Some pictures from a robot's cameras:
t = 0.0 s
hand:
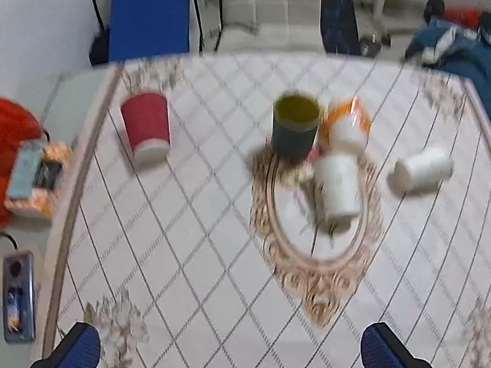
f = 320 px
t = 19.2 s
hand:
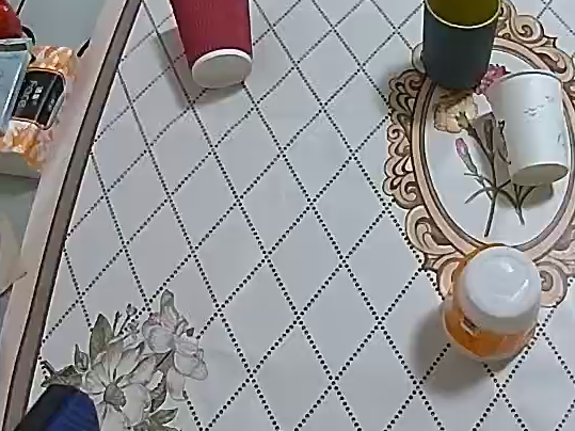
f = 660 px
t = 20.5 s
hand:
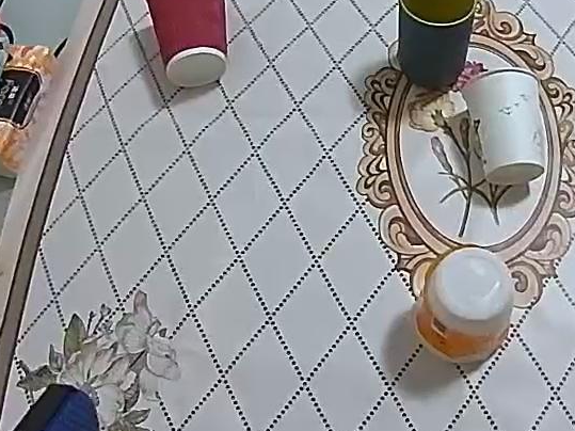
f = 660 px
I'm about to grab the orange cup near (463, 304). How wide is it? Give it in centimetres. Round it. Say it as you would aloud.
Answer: Seven centimetres.
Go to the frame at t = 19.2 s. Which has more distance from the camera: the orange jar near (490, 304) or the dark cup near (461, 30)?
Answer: The dark cup.
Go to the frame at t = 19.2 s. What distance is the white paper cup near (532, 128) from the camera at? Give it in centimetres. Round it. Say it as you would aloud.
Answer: Fifty-seven centimetres.
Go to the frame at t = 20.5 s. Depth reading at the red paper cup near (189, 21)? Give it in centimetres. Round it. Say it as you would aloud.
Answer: Sixty-two centimetres.
